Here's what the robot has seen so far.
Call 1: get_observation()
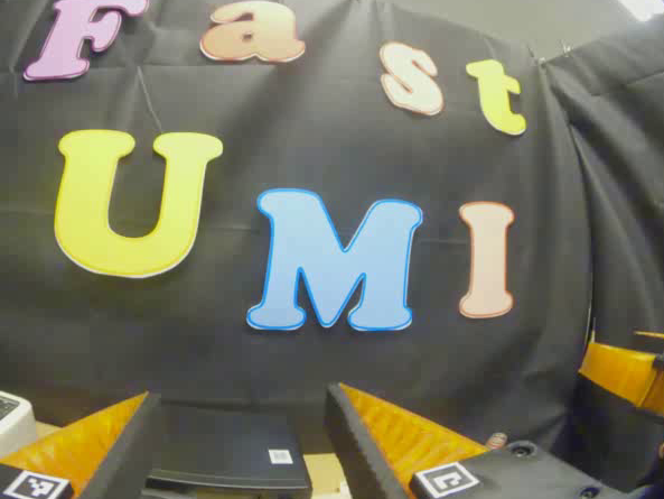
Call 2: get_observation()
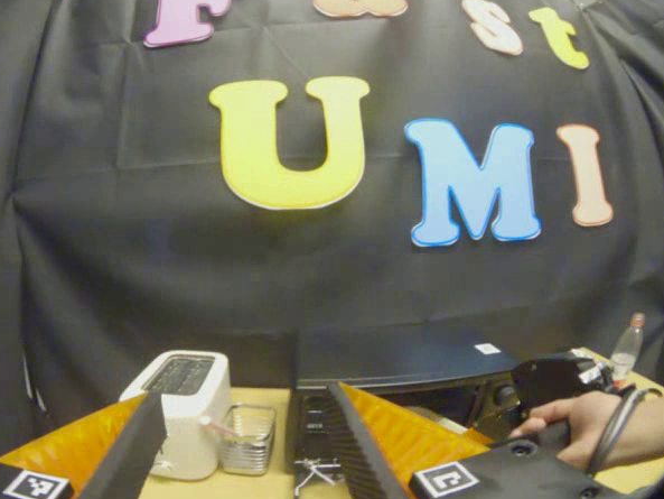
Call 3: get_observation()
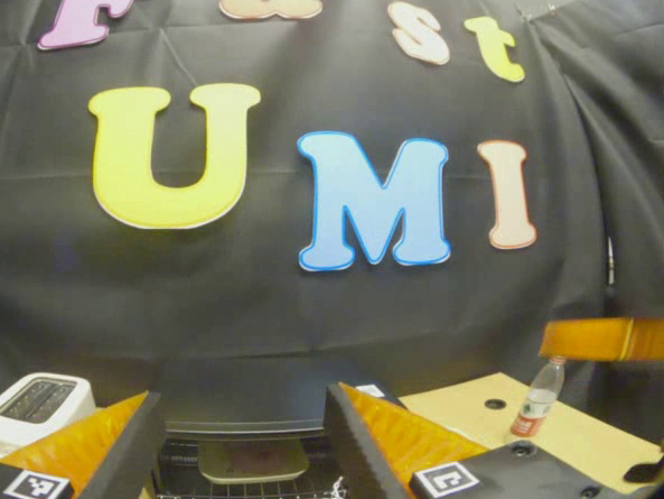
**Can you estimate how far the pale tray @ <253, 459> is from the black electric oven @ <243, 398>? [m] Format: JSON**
{"value_m": 0.150}

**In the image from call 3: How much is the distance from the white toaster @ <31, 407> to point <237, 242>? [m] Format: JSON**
{"value_m": 0.493}

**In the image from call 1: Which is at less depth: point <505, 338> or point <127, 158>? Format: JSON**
{"value": "point <127, 158>"}

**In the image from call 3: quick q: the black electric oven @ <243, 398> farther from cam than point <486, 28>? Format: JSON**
{"value": false}

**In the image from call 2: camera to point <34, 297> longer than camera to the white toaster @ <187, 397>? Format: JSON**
{"value": true}

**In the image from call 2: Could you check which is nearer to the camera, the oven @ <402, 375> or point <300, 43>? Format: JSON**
{"value": "oven @ <402, 375>"}

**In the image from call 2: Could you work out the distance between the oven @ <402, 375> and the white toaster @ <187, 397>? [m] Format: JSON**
{"value_m": 0.303}

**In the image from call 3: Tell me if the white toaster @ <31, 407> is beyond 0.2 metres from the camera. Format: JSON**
{"value": true}

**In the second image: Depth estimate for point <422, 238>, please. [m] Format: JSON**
{"value_m": 0.772}

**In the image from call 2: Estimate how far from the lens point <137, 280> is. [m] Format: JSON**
{"value_m": 0.686}

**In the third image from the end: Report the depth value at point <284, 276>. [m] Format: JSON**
{"value_m": 0.692}

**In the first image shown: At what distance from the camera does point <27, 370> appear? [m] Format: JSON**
{"value_m": 0.518}

